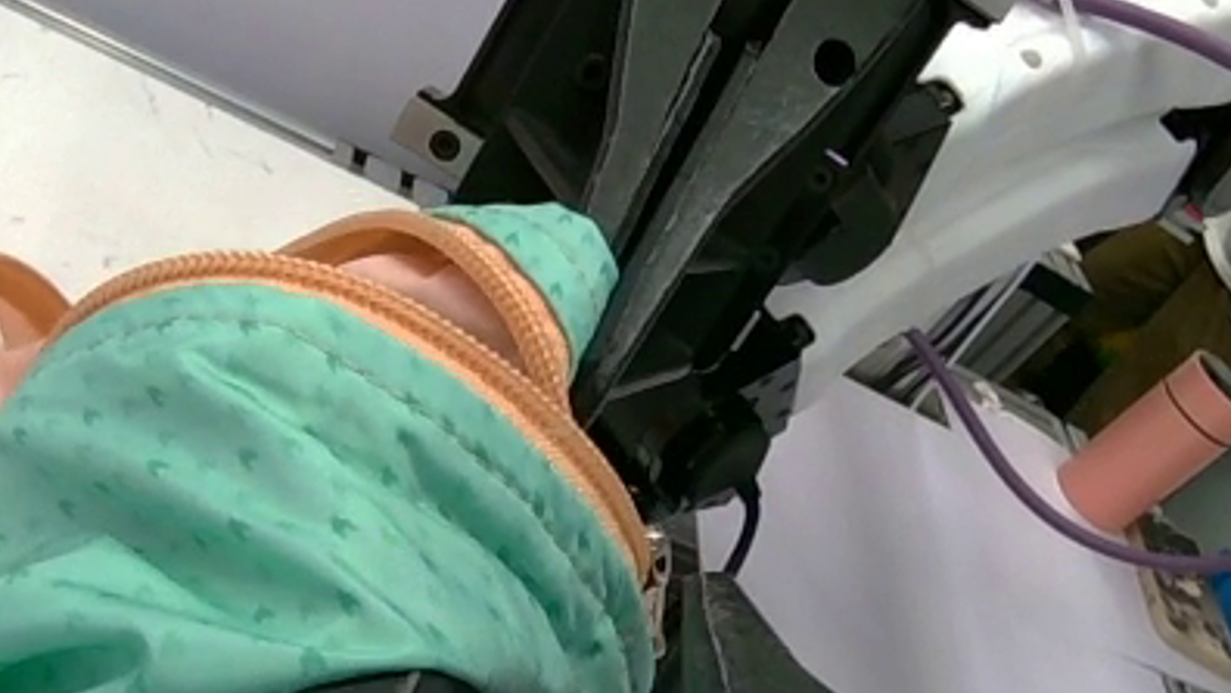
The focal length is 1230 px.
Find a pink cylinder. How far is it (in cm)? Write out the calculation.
Location: (1198, 414)
Edges: (1130, 411), (1187, 480)
Size in the image = √((1187 − 1130)² + (480 − 411)²) = 89 px
Real size ≈ 6.3 cm
Distance from the camera = focal length × real size ÷ size in the image = 1230 × 6.3 ÷ 89 = 87.1 cm
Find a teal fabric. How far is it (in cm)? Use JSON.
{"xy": [244, 508], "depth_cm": 12.1}
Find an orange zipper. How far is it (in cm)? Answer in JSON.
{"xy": [396, 315], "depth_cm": 13.8}
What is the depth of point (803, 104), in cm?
19.5
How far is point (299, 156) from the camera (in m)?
0.640
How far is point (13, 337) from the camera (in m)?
0.403
